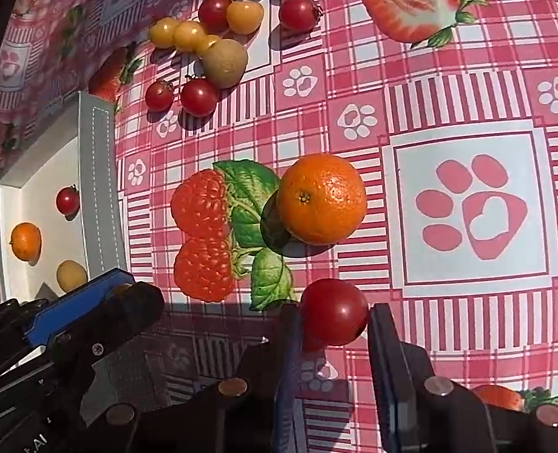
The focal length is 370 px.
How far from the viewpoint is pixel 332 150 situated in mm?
178

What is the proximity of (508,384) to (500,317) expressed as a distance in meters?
0.032

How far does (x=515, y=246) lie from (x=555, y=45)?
9.9cm

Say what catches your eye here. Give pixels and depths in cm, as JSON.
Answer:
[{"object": "red cherry tomato", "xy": [334, 312], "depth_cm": 11.4}, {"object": "big orange", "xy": [322, 198], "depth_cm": 14.6}]

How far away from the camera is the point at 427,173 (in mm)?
153

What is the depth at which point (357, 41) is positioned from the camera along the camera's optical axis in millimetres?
173

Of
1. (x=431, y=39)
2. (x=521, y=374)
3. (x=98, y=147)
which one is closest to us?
(x=521, y=374)

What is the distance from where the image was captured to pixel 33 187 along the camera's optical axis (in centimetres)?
34.3

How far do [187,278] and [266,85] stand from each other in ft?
0.398

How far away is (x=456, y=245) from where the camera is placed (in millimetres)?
145

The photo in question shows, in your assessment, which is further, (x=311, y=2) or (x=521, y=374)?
(x=311, y=2)

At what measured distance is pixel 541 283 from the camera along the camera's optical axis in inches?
5.02

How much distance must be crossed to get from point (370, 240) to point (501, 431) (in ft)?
0.376

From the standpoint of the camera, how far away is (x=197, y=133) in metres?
0.223

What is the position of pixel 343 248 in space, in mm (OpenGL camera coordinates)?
(30, -10, -174)

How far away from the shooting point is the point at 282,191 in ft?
0.514

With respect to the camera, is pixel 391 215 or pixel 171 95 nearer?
pixel 391 215

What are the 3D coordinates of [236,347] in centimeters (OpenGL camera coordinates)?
(-2.5, -6.7, -20.1)
